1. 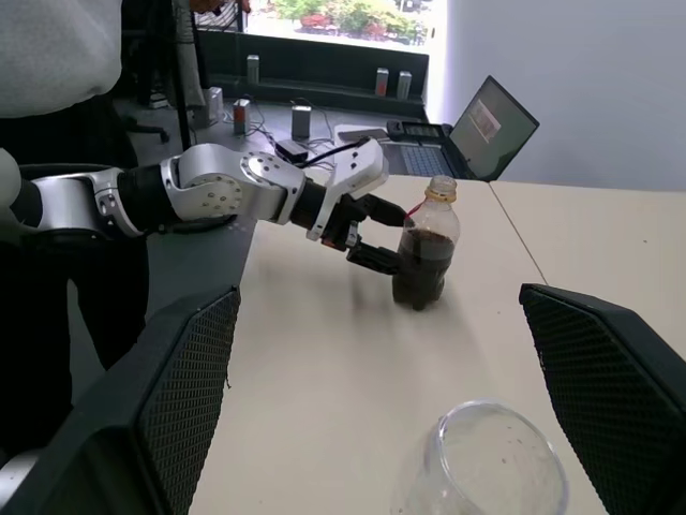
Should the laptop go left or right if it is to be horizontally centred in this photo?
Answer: left
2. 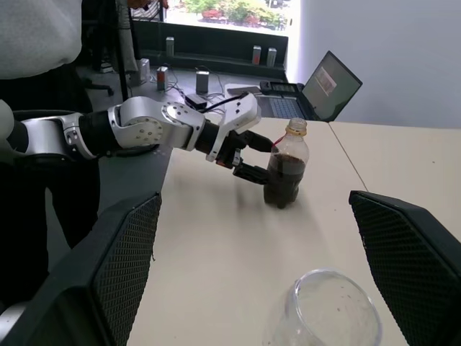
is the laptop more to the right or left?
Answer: right
